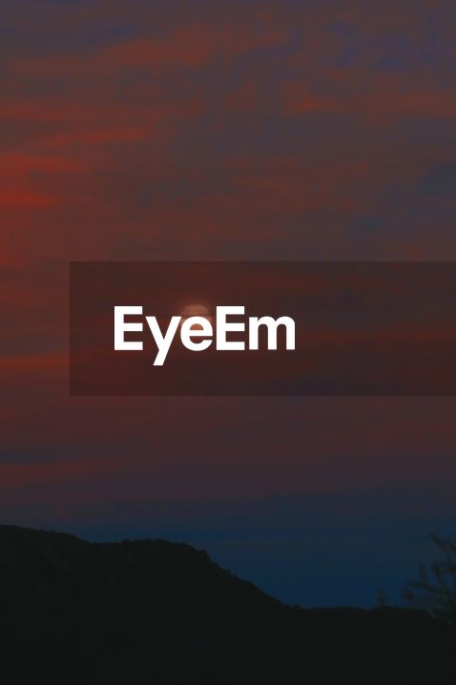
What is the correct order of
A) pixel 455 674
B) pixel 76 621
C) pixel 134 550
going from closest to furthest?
1. pixel 455 674
2. pixel 76 621
3. pixel 134 550

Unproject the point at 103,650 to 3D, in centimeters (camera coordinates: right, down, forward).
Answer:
(-162, 401, 1746)

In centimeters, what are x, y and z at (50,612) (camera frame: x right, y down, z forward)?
(-243, 369, 1828)

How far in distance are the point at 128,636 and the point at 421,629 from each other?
4084 mm

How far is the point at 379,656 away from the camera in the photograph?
16913mm

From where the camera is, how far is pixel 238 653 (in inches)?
715

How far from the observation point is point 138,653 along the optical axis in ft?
58.8

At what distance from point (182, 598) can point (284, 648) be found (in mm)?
2426

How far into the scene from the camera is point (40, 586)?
19408mm

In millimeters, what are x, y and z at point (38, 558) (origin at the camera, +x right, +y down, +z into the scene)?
(-2871, 3282, 20276)

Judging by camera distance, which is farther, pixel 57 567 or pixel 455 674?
pixel 57 567

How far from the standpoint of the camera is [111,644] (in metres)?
17.9

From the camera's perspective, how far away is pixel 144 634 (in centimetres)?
1869

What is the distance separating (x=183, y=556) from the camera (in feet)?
73.1

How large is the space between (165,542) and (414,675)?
7.77m

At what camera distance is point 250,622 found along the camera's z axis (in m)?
20.0

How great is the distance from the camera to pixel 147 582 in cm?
2068

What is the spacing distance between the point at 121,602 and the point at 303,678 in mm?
3825

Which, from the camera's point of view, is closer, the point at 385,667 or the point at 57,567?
the point at 385,667

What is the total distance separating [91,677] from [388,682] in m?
3.59

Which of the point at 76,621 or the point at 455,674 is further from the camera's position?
the point at 76,621

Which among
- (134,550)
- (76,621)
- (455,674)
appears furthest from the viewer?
(134,550)

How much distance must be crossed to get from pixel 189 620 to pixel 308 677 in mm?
3177
